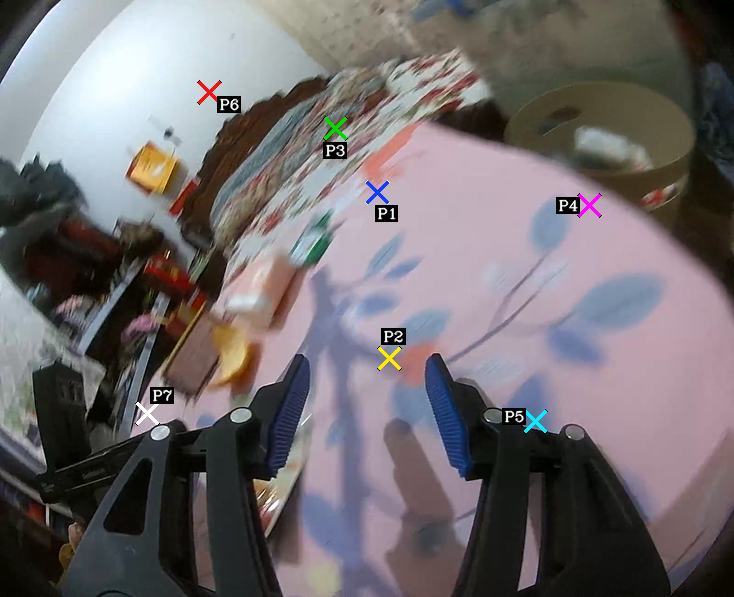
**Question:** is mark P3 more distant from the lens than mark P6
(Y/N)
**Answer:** N.

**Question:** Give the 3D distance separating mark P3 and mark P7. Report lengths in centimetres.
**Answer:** Somewhere around 145.5cm.

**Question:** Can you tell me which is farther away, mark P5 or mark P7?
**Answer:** Mark P7 is the more distant one.

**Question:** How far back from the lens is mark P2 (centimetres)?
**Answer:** 16.4cm.

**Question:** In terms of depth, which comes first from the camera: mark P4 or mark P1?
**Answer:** Pretty sure it's mark P4.

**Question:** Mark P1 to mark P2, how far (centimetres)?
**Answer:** I'd say 23.3cm.

